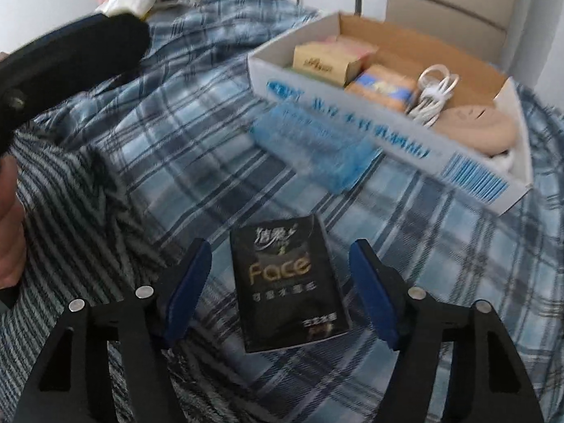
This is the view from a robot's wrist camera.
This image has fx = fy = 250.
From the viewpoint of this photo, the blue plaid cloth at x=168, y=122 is 21.8 centimeters away.
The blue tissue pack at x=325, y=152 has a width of 4.0 centimeters.
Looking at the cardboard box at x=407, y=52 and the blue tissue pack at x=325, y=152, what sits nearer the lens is the blue tissue pack.
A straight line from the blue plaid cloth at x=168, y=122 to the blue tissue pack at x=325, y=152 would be 15.3 centimeters long.
